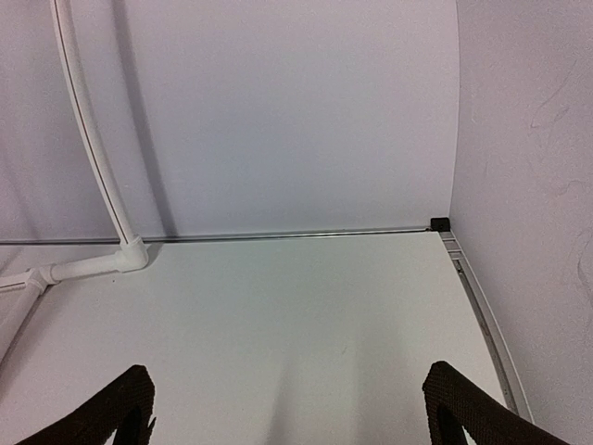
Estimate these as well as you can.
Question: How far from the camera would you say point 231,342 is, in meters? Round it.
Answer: 0.30

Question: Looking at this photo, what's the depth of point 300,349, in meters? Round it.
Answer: 0.28

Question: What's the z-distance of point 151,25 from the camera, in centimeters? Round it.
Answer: 37

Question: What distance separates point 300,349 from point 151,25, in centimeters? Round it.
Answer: 46

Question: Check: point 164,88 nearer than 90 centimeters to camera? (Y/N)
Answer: Y

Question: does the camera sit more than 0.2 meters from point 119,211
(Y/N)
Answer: Y

